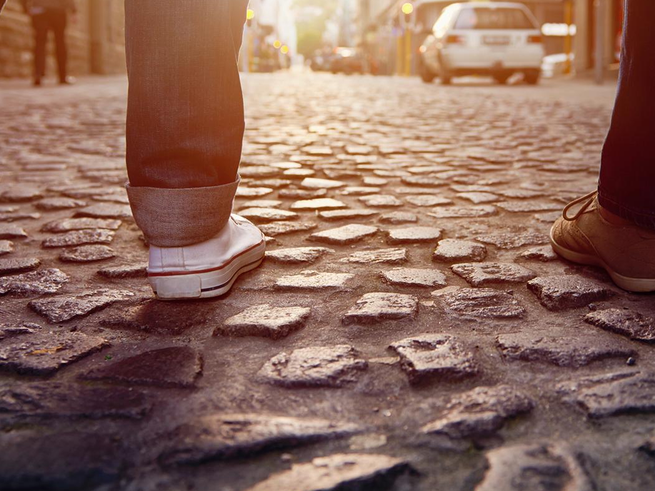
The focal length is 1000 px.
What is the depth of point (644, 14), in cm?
143.4
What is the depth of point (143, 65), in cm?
133.9
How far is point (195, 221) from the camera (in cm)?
137.4
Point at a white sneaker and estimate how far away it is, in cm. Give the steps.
Position in the image: (206, 263)
Edges: (152, 285), (264, 239)
Apparent span = sqrt((264 - 152)^2 + (285 - 239)^2) = 121 px
Real span ≈ 16.9 cm
Distance from the camera = focal length * real span / apparent span = 1000 * 16.9 / 121 = 139.7 cm
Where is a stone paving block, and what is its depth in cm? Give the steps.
Position in the image: (247, 435)
Edges: (163, 451), (357, 425)
Apparent span = sqrt((357 - 163)^2 + (451 - 425)^2) = 196 px
Real span ≈ 18.6 cm
Distance from the camera = focal length * real span / apparent span = 1000 * 18.6 / 196 = 94.9 cm
